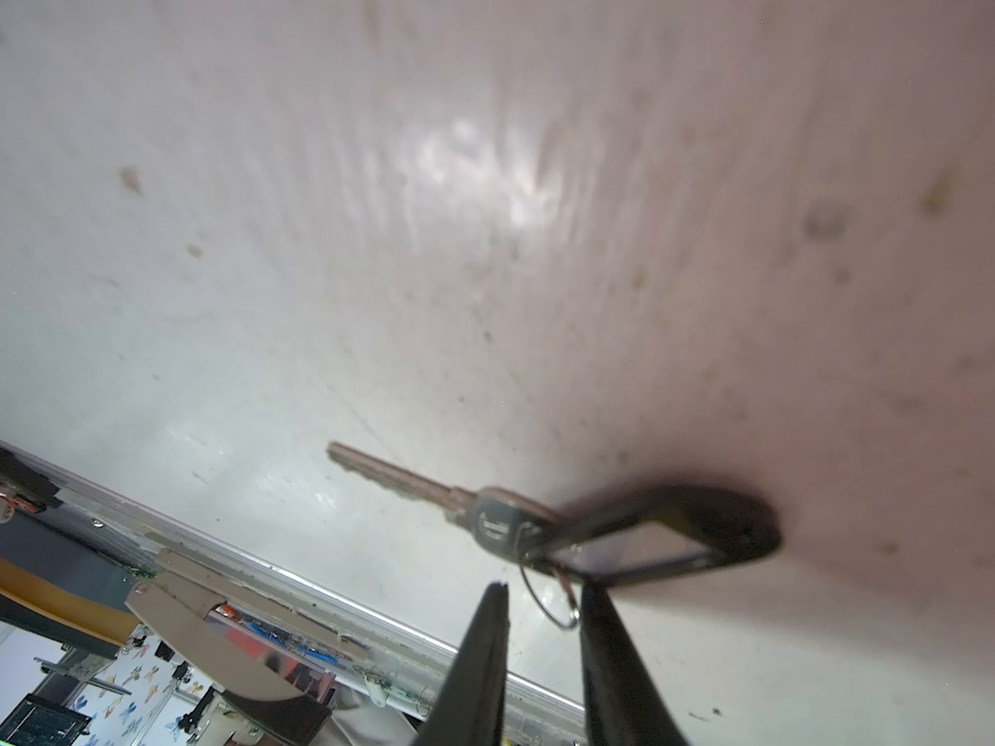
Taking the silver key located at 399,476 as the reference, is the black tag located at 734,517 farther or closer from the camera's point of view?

closer

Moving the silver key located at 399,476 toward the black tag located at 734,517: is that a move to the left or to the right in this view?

right

